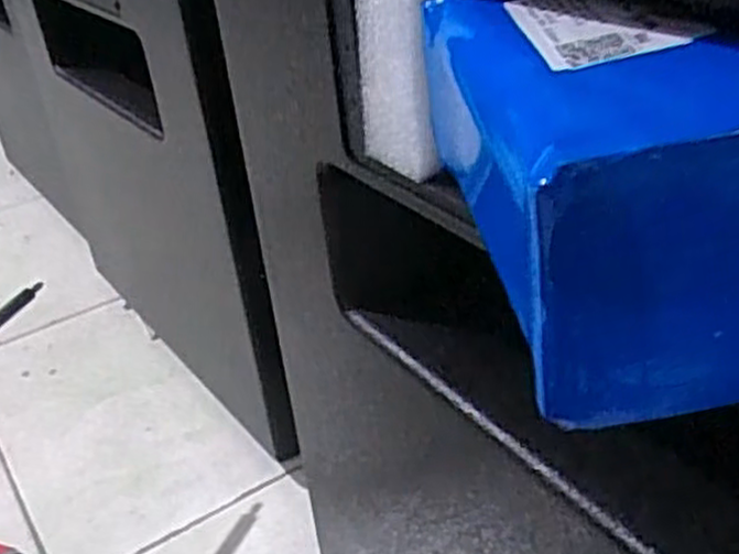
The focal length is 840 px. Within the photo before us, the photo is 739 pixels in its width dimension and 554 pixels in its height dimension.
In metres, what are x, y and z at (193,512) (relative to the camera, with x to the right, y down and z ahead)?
(-0.148, 0.198, 0.708)

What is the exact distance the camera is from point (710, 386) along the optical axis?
0.190 metres

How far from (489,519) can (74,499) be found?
48.8 cm

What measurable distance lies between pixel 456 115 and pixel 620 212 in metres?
0.122

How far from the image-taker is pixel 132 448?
77.6 cm

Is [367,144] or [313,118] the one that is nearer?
[367,144]

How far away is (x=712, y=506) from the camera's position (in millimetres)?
288

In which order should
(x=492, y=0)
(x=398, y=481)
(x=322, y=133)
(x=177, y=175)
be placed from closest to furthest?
(x=492, y=0) → (x=322, y=133) → (x=398, y=481) → (x=177, y=175)

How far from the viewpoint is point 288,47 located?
37.2cm

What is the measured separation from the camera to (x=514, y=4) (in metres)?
0.245

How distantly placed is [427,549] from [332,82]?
0.801 feet

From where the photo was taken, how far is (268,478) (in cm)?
72.8

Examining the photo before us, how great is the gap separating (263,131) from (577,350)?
274 millimetres

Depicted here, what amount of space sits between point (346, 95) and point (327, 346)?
15.4cm

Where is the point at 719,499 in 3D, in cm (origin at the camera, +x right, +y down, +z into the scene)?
(12.0, 7.6, 28.7)

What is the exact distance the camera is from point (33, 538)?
2.298 feet

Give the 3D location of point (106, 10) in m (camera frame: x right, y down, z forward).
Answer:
(-0.194, -0.197, 0.621)

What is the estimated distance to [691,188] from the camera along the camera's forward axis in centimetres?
16.5

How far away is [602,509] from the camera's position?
11.51 inches

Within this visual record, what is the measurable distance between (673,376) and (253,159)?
0.995ft

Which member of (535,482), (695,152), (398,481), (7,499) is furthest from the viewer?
(7,499)

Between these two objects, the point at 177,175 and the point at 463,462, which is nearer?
the point at 463,462

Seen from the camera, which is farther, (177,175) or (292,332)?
(177,175)
